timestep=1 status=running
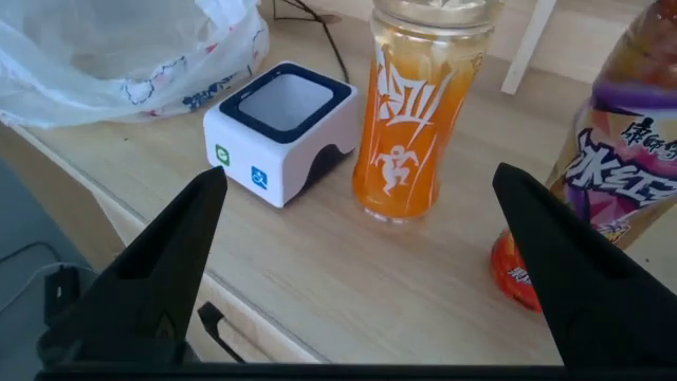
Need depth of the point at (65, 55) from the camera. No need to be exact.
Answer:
466 millimetres
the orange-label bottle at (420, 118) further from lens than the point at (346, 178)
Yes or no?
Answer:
no
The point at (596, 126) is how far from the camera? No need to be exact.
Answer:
159 millimetres
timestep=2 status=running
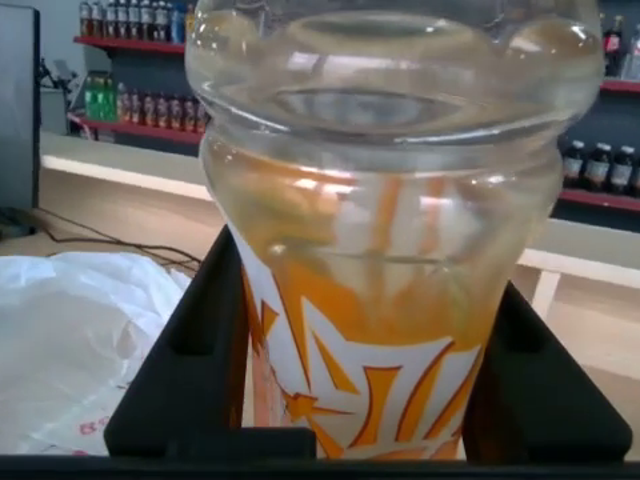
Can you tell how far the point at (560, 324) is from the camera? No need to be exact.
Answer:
563 millimetres
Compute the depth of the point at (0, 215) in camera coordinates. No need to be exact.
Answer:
814 millimetres
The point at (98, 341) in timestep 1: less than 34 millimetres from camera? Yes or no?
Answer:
no
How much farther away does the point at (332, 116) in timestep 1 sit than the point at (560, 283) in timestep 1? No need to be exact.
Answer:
207 millimetres
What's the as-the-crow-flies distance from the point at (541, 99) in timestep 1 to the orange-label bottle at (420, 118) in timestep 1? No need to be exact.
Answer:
327 millimetres
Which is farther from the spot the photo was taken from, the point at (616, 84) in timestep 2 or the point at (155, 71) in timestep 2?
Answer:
the point at (155, 71) in timestep 2
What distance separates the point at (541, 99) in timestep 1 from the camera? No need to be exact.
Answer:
443 millimetres
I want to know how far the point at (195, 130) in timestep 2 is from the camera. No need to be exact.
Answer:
2109 millimetres
